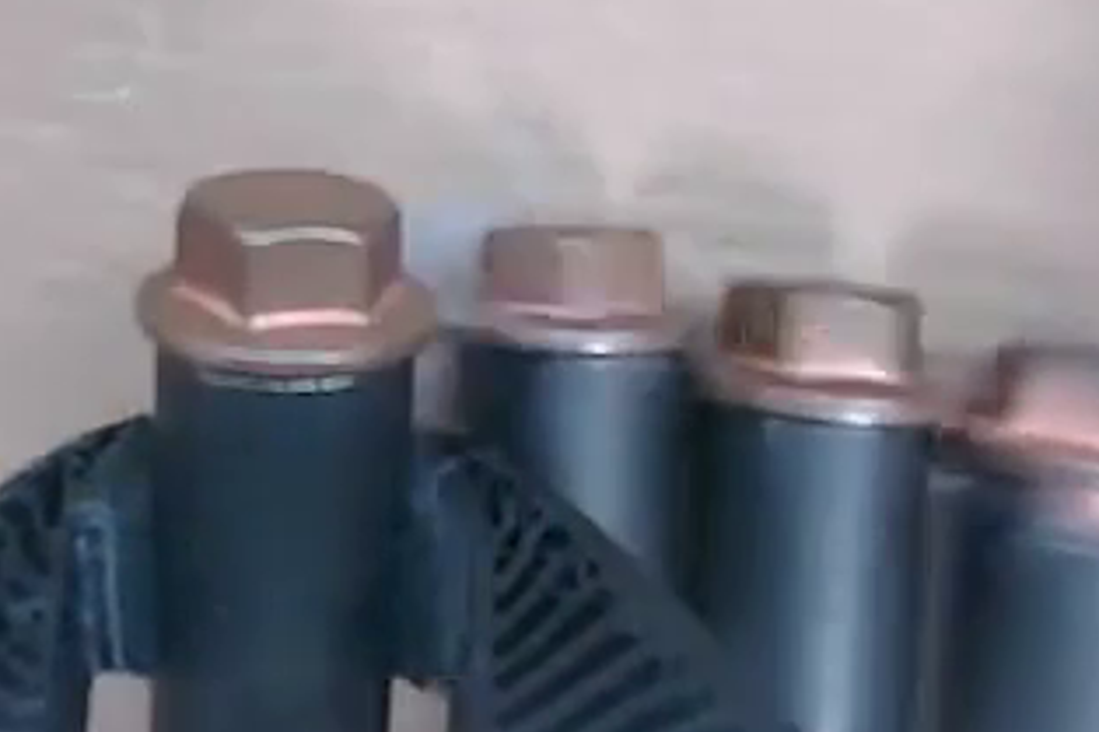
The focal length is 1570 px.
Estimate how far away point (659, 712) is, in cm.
9.3
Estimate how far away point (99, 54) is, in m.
0.16
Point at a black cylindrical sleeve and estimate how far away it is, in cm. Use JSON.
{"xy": [271, 460], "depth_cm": 11.0}
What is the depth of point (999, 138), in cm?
14.5
